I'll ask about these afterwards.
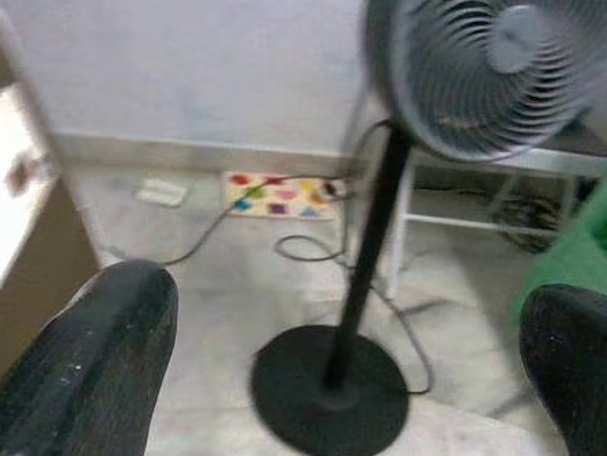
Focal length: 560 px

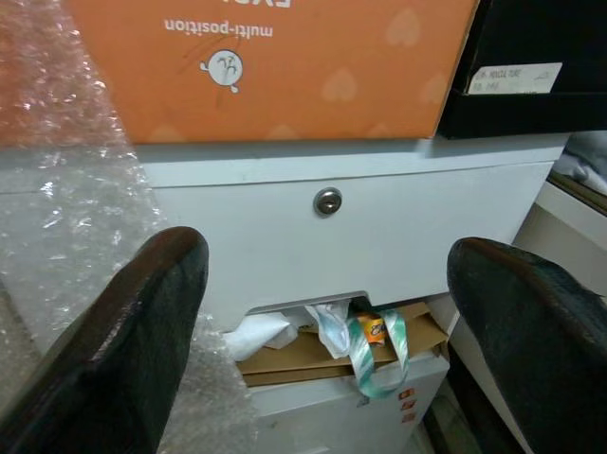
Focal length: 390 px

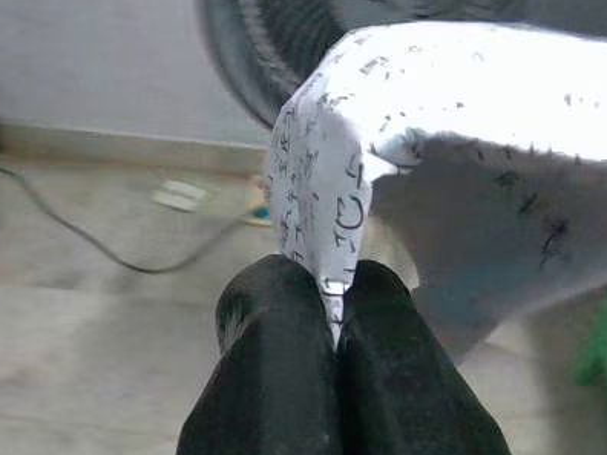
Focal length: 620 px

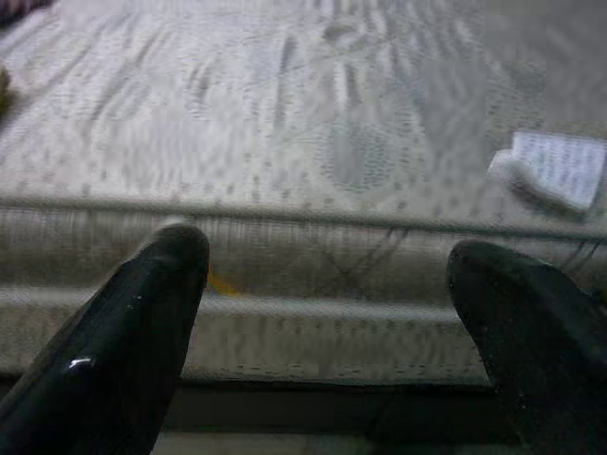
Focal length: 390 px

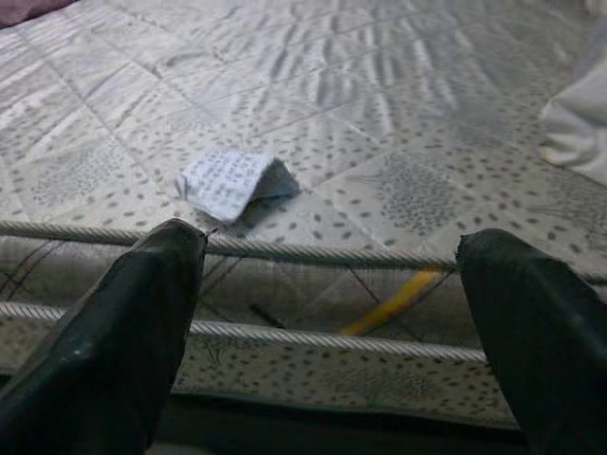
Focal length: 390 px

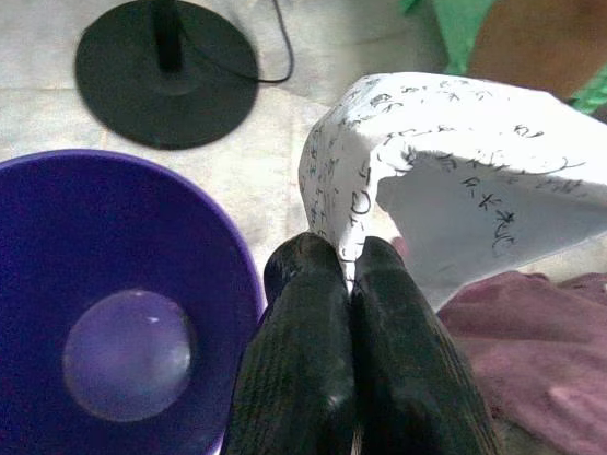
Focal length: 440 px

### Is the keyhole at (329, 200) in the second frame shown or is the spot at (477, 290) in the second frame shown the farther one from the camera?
The keyhole at (329, 200) in the second frame shown

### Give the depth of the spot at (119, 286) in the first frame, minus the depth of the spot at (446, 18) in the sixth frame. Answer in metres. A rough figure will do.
-0.69 m

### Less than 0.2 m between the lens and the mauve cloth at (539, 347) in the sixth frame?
Nope

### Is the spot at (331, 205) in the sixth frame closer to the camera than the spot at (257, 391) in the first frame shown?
Yep

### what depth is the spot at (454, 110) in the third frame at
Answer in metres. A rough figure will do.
0.08 m

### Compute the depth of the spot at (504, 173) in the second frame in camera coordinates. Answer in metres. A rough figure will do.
0.33 m

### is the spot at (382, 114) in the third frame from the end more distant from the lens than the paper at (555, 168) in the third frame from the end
Yep

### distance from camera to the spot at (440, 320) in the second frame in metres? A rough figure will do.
0.47 m

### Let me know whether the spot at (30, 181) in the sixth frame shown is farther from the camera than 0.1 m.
Yep

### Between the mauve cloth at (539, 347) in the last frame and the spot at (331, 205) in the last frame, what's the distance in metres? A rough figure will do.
0.32 m

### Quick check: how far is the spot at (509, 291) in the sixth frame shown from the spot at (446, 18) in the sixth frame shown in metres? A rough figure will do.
0.52 m

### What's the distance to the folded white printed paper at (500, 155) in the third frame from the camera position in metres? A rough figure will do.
0.08 m

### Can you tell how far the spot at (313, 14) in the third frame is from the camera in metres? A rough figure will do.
0.48 m

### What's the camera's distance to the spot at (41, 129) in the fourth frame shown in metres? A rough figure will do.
0.31 m

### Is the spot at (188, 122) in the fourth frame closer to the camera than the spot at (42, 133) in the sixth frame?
Yep

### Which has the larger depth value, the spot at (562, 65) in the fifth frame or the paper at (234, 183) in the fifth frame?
The spot at (562, 65) in the fifth frame

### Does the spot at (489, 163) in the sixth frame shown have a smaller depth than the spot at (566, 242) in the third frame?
Yep

